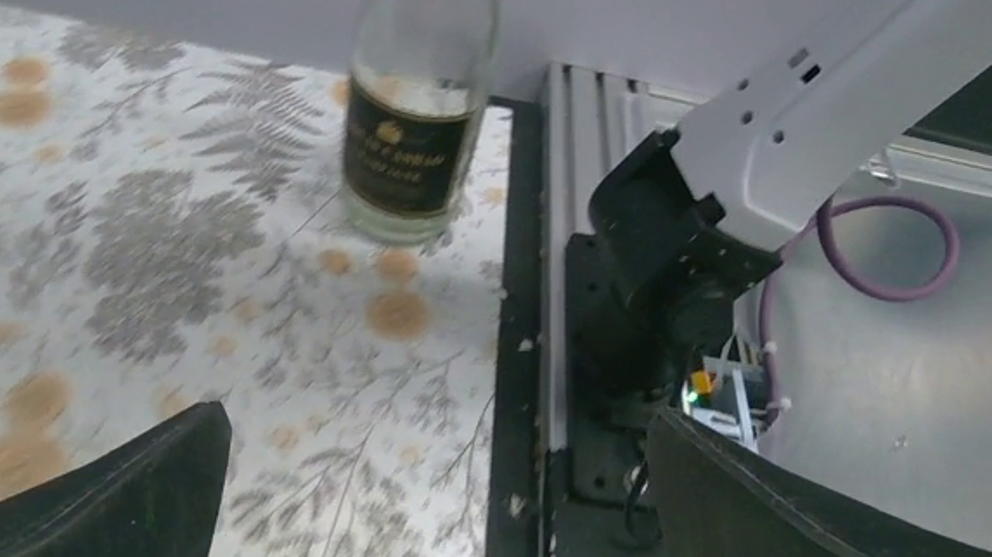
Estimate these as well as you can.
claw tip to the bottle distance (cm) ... 29
